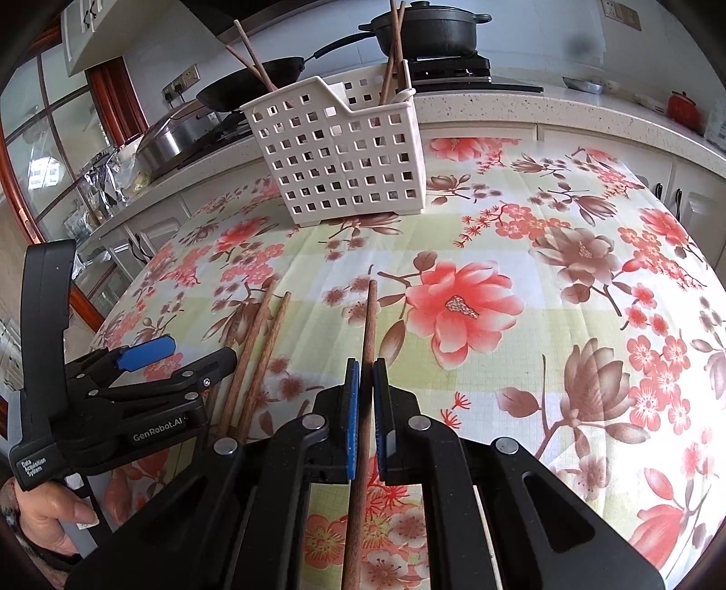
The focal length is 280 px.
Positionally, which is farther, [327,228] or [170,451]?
[327,228]

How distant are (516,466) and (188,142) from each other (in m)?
1.097

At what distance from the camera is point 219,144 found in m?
0.533

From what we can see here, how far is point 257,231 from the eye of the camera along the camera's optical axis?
0.326 metres

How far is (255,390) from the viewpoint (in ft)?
0.523

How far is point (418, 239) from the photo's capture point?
0.229 meters

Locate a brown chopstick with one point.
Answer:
(369,327)

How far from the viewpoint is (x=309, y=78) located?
16.9 centimetres

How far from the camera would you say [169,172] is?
0.683 m

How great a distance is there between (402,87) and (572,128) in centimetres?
25.9

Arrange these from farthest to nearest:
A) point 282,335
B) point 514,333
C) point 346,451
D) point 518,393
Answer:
point 282,335, point 514,333, point 518,393, point 346,451

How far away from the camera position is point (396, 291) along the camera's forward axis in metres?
0.193

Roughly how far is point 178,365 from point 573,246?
0.343 meters

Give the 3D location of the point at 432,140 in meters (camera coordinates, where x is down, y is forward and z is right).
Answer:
(-0.232, 0.351, 0.098)

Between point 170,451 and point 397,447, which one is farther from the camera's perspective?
point 170,451

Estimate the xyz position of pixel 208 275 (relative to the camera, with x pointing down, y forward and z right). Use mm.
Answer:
(-28, 285, -178)

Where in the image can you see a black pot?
[431,27]

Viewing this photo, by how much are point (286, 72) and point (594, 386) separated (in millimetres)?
786

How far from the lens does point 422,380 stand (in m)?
0.142
